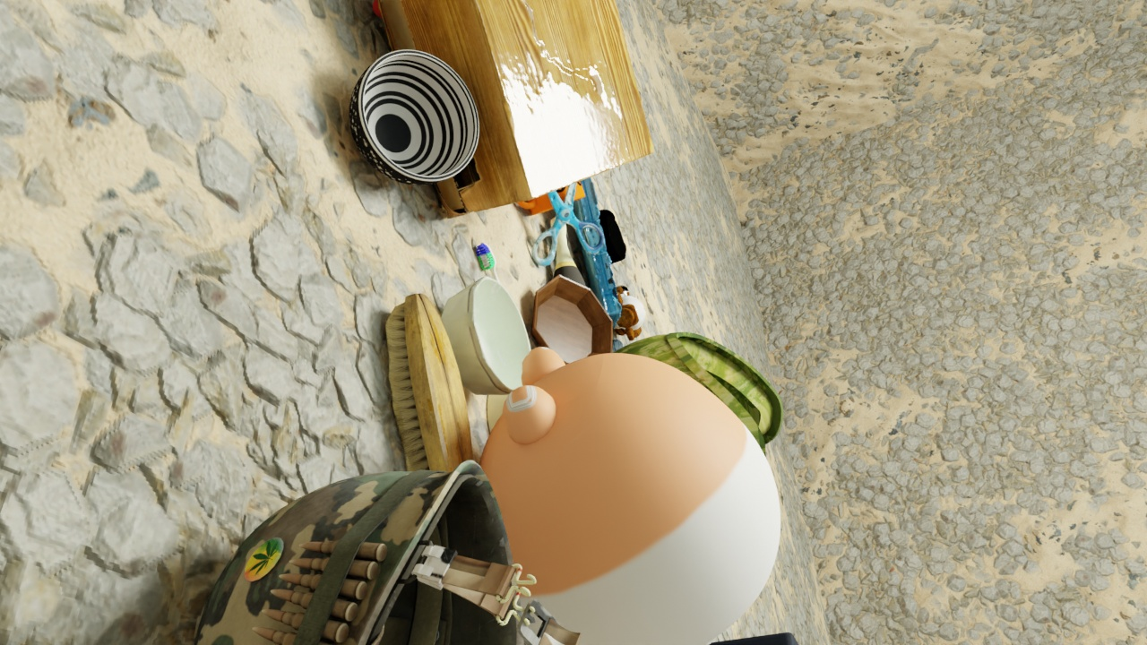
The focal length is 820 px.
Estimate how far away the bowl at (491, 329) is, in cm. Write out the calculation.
Opposite edges: (471, 284), (508, 393)
Actual span parallel to the image plane ≈ 11.1 cm
Apparent span = √((508 - 471)² + (393 - 284)²) = 115 px
Distance = focal length · actual span / apparent span = 820 · 11.1 / 115 = 79.1 cm
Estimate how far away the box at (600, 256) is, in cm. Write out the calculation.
Opposite edges: (580, 181), (613, 322)
Actual span parallel to the image plane ≈ 21.5 cm
Apparent span = √((613 - 580)² + (322 - 181)²) = 145 px
Distance = focal length · actual span / apparent span = 820 · 21.5 / 145 = 121.6 cm
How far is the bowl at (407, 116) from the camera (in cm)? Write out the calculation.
Opposite edges: (414, 49), (414, 184)
Actual span parallel to the image plane ≈ 12.5 cm
Apparent span = 184 - 49 = 135 px
Distance = focal length · actual span / apparent span = 820 · 12.5 / 135 = 75.9 cm
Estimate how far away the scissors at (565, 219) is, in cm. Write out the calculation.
Opposite edges: (551, 191), (551, 265)
Actual span parallel to the image plane ≈ 9.8 cm
Apparent span = 265 - 191 = 74 px
Distance = focal length · actual span / apparent span = 820 · 9.8 / 74 = 108.6 cm
